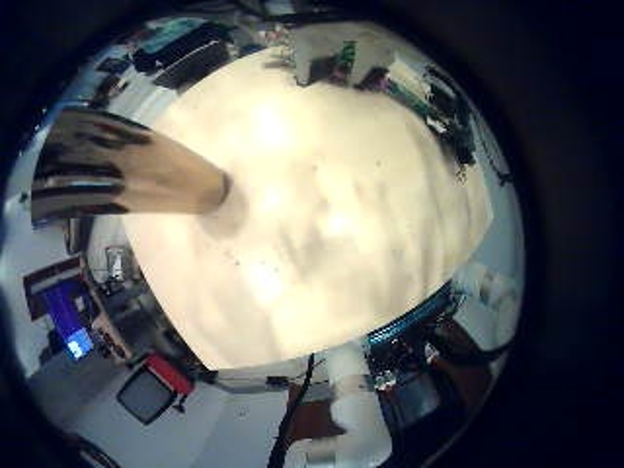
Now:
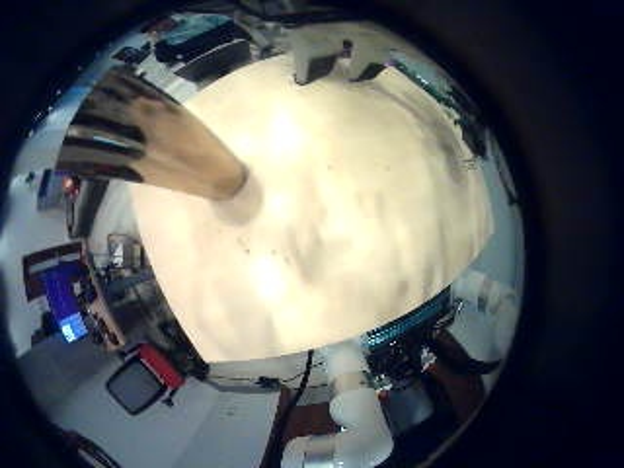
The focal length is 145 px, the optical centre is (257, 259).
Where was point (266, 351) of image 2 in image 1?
[266, 357]
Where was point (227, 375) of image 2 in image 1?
[236, 377]
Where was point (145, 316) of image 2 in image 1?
[149, 326]
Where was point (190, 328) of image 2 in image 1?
[189, 339]
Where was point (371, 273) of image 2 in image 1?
[367, 276]
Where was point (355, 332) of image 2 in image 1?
[354, 334]
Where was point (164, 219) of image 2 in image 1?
[154, 234]
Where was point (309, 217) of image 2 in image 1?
[298, 223]
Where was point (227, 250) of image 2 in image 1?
[218, 262]
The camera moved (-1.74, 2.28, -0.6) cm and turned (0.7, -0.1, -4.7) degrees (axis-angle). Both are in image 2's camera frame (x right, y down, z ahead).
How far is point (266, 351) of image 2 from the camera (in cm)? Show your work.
Same point in image 1: (266, 357)
Lens distortion: too large to triangulate
Depth by eye: about 33.5 cm
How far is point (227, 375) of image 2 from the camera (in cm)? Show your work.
Same point in image 1: (236, 377)
Lens distortion: too large to triangulate
Depth by eye: about 143.7 cm
